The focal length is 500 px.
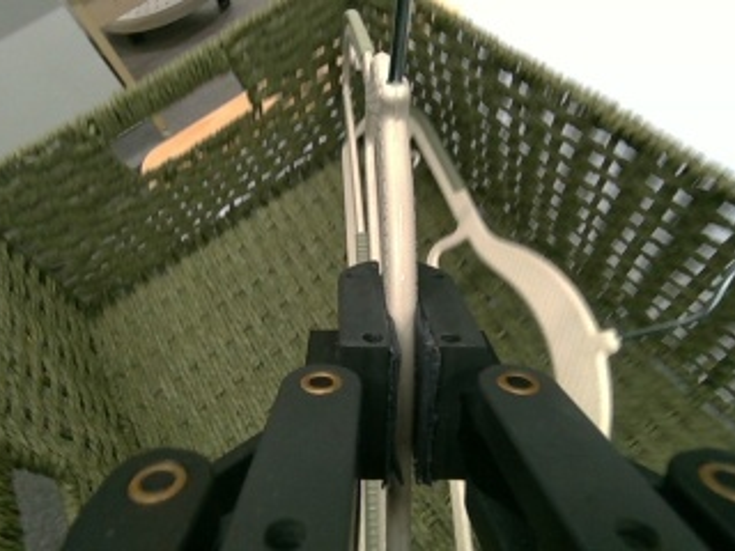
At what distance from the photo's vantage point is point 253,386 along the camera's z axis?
0.916 ft

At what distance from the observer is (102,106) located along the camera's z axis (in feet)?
0.828

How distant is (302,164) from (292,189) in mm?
20

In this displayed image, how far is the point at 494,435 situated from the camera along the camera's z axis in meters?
0.067

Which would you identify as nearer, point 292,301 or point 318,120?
point 292,301

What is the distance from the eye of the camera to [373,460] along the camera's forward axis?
8.2 cm

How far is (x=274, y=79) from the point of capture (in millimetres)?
298

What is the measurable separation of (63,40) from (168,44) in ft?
1.866

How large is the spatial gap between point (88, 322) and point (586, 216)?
30.3 centimetres

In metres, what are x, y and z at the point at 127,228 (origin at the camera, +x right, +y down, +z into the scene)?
(-0.150, -0.029, 0.303)

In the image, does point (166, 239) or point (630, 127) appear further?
point (166, 239)

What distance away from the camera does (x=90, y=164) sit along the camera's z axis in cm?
26.5

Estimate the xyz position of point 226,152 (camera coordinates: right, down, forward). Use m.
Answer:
(-0.090, -0.078, 0.310)

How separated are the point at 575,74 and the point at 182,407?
0.347 m

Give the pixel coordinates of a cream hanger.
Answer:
[400,219]

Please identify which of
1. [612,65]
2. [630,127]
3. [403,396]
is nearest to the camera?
[403,396]

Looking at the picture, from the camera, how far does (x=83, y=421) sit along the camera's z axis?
0.238m

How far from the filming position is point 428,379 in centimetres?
8.2
